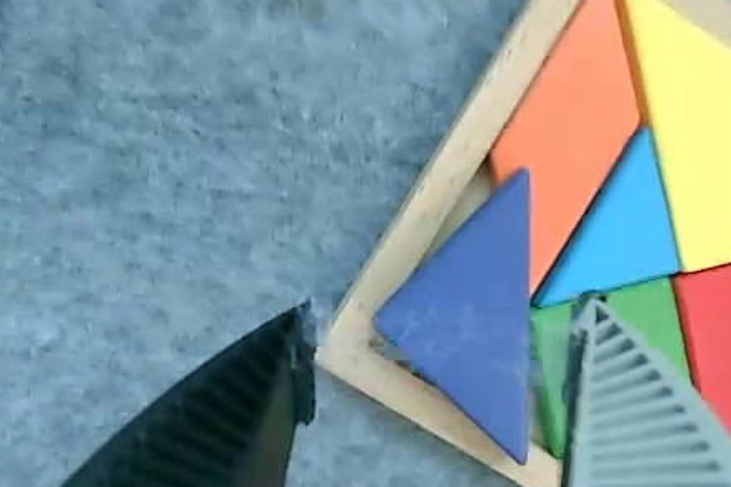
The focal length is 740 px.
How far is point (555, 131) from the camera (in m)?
0.169
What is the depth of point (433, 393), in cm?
17.6
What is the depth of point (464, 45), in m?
0.175
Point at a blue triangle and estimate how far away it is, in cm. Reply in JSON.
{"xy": [454, 317], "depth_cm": 16.7}
